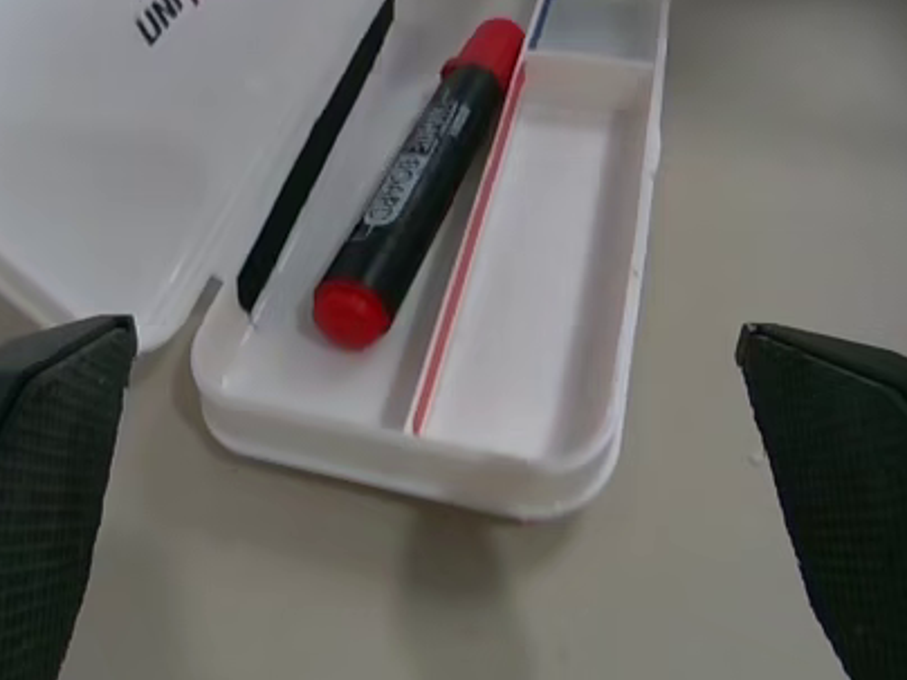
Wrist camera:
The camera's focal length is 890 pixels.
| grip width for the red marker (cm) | 1.8 |
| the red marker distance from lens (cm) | 21.6 |
